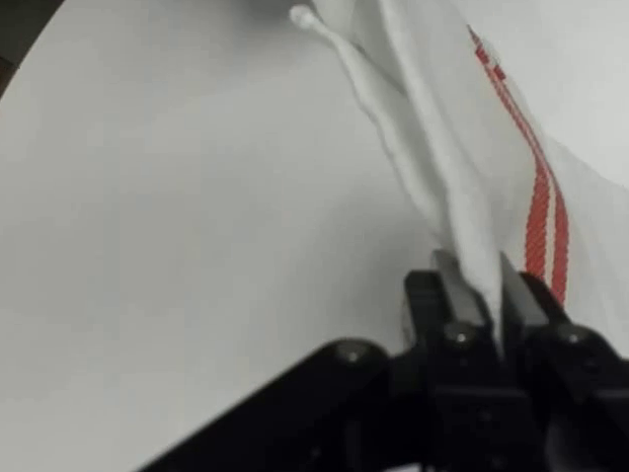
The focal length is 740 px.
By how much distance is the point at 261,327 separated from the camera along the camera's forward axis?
0.482m

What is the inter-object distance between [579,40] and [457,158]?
341mm

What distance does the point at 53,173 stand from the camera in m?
0.549

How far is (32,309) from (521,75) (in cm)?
37.1

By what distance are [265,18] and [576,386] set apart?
1.476 ft

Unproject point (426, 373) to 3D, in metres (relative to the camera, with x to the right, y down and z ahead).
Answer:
(0.018, 0.022, 0.117)

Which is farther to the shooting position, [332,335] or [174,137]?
[174,137]

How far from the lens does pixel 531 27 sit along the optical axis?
47.0 cm

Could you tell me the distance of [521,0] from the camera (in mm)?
475

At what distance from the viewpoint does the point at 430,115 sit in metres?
0.168

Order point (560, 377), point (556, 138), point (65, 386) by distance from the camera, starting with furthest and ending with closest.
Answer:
point (65, 386), point (556, 138), point (560, 377)

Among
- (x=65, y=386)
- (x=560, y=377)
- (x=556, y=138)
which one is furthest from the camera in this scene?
(x=65, y=386)

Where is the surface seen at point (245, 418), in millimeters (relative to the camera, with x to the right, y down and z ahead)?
(-10, 26, 107)

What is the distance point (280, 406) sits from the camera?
11.0 centimetres

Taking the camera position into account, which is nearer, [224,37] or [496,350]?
[496,350]

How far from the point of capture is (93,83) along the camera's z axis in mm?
553

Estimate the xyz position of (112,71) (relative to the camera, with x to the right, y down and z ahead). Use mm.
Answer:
(-148, -122, 550)

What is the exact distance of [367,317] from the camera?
0.464 m

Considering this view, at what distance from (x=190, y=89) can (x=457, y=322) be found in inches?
16.79

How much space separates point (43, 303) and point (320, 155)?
224 millimetres

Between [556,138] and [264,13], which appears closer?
[556,138]

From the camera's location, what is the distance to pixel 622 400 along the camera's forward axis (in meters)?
0.104

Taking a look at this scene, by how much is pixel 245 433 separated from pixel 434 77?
0.346 feet
